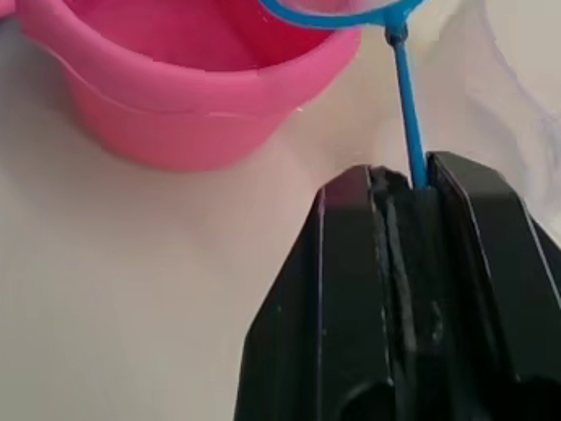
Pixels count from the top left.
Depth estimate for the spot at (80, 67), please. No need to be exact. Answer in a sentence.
The camera is 7 inches from the spot at (80, 67).
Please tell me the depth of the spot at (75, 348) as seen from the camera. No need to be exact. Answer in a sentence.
It's 8 inches away.
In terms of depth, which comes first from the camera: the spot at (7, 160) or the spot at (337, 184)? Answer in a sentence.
The spot at (337, 184) is nearer the lens.
